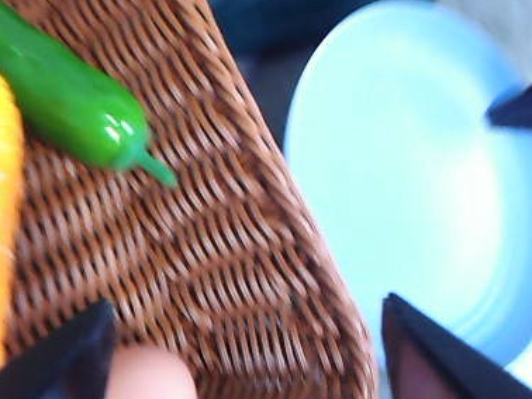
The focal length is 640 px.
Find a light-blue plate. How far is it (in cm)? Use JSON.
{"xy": [441, 207], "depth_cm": 38.7}
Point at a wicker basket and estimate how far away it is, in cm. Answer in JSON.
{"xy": [216, 271], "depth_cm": 25.7}
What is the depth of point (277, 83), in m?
0.34
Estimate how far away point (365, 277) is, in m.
0.33
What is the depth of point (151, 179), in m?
0.26
